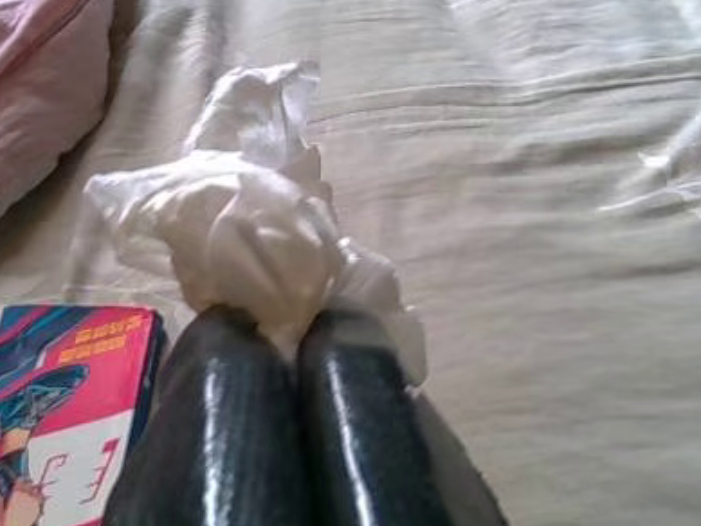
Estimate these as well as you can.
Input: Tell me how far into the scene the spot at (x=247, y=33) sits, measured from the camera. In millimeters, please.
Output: 467 millimeters
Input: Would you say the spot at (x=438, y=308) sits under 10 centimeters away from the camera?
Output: no
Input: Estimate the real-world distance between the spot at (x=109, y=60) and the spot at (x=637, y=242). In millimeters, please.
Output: 311 millimeters
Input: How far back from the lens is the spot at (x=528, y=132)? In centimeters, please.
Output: 41.1 centimeters
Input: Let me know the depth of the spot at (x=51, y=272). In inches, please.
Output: 13.1 inches
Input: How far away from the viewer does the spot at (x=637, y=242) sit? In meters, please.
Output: 0.358 meters
